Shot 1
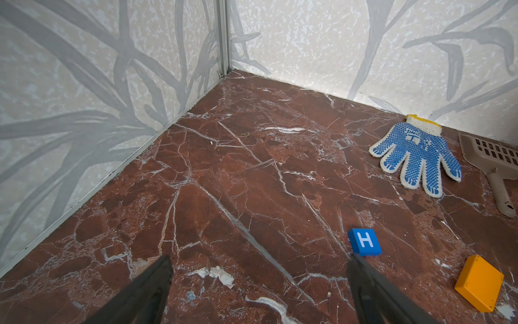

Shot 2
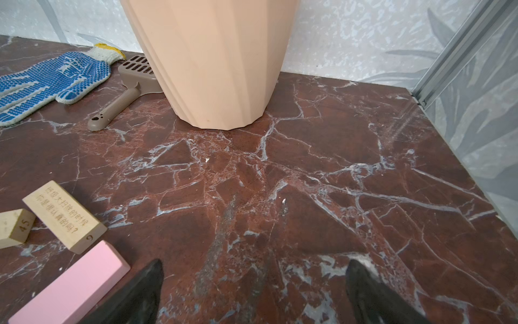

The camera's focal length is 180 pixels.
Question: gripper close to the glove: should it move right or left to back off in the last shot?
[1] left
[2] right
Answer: [2]

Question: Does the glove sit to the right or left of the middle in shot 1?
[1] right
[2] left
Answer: [1]

